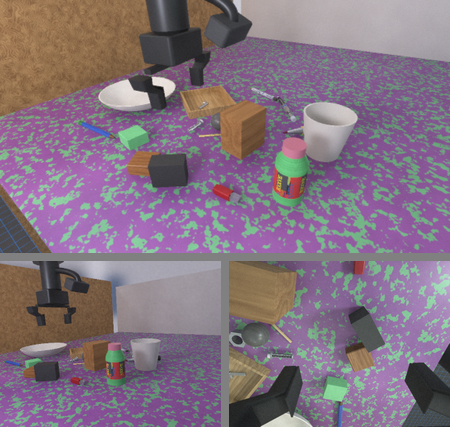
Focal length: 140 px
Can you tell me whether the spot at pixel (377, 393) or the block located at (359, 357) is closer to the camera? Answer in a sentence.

That would be the block located at (359, 357).

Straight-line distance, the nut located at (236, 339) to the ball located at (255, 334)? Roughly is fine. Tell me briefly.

Looks like 6 centimeters.

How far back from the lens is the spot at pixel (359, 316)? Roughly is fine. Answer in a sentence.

I'd estimate 19 centimeters.

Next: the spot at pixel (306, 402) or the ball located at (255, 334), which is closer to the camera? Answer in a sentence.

The ball located at (255, 334) is closer.

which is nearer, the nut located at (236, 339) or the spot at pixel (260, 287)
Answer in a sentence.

The spot at pixel (260, 287) is the nearer one.

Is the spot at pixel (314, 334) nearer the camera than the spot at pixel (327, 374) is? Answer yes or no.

yes

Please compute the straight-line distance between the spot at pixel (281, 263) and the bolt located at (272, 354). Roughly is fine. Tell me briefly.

Estimated: 15 centimeters.

